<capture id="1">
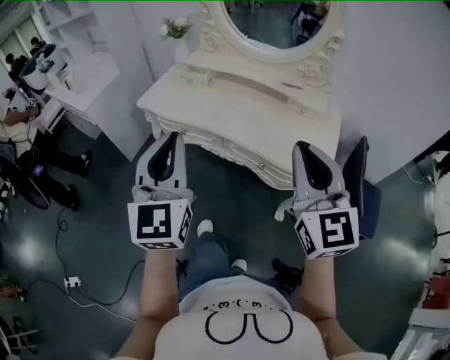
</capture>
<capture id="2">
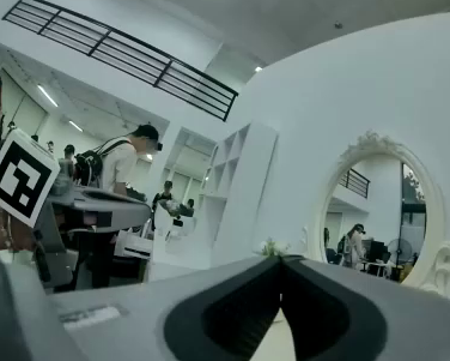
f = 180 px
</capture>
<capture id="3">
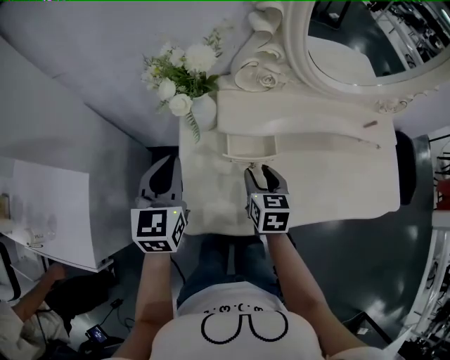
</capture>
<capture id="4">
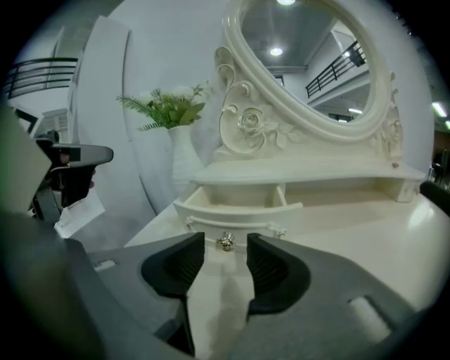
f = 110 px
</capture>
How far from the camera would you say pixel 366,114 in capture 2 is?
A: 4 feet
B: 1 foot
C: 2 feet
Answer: C
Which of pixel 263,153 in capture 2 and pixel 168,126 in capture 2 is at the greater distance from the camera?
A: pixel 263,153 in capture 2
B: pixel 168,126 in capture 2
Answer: B
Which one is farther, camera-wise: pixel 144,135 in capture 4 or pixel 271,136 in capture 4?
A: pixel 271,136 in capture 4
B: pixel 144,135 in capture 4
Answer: B
